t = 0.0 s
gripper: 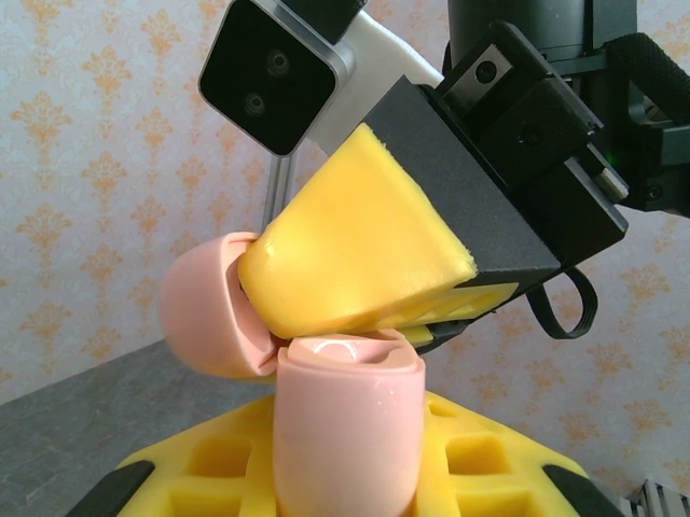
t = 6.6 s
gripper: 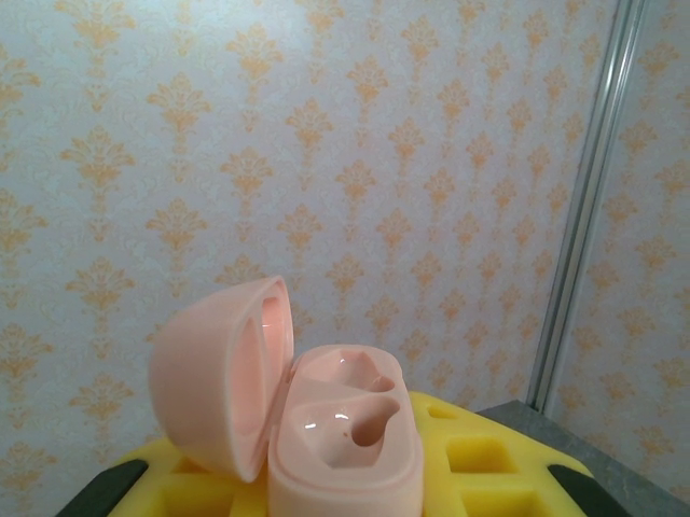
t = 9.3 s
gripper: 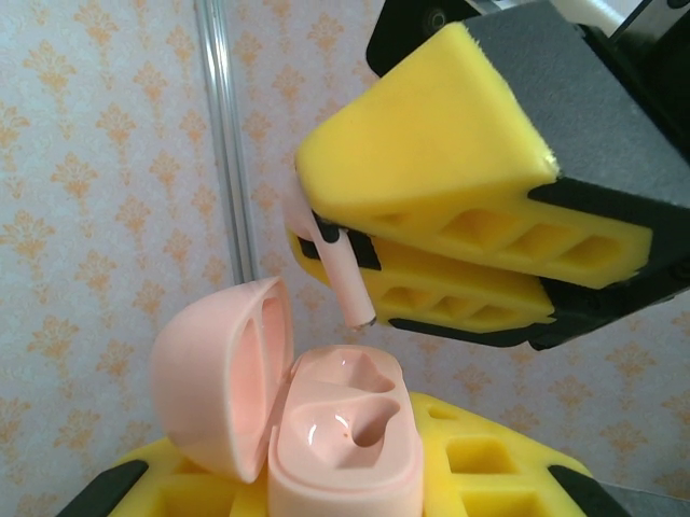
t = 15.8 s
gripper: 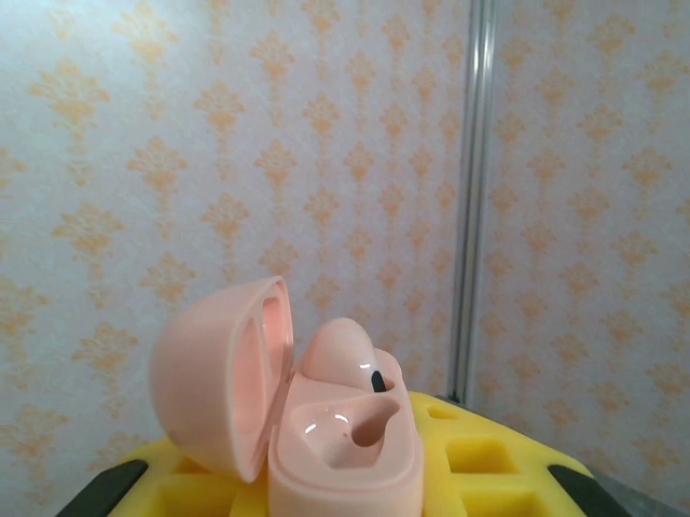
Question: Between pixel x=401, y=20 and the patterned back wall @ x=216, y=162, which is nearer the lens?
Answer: patterned back wall @ x=216, y=162

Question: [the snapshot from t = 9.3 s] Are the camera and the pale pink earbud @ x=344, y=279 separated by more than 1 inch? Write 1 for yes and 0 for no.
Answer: 1

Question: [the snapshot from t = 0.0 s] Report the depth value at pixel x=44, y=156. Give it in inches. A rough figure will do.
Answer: 19

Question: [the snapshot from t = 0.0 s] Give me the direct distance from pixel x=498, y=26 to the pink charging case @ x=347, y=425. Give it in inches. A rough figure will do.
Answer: 4

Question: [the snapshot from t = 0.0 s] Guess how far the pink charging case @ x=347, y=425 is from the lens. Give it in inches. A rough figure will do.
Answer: 2

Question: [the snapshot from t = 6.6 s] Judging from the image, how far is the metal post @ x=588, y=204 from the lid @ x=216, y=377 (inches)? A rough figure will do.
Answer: 34

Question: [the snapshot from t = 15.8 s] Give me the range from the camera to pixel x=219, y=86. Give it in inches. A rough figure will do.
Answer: 18

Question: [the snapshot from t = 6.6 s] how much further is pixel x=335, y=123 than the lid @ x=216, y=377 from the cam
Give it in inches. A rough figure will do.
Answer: 18

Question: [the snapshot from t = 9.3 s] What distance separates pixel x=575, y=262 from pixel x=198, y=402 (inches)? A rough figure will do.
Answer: 3

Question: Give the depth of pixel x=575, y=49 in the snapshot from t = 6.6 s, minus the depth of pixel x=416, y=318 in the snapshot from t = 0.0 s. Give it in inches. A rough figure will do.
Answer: 23

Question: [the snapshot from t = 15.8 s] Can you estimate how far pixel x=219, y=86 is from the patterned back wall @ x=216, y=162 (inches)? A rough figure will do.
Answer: 3

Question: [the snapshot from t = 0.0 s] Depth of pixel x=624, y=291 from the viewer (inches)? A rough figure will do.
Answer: 24

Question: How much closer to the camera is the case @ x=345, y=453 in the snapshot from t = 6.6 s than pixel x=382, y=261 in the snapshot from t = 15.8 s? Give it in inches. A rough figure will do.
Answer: 25

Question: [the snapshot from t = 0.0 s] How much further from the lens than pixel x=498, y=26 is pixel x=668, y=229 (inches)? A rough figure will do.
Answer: 18

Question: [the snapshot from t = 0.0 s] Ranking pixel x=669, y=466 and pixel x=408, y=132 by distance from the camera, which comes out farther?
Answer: pixel x=669, y=466

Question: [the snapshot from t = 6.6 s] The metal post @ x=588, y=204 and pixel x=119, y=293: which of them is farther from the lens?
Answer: metal post @ x=588, y=204

